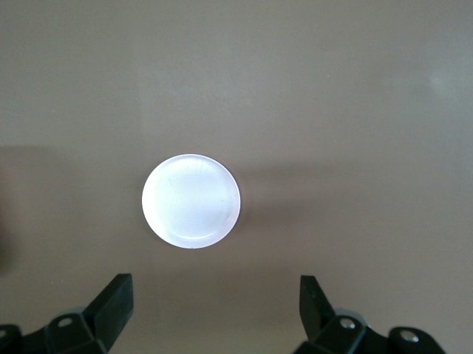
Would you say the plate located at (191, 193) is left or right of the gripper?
Left.

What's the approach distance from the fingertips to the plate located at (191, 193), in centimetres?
39.1 cm.

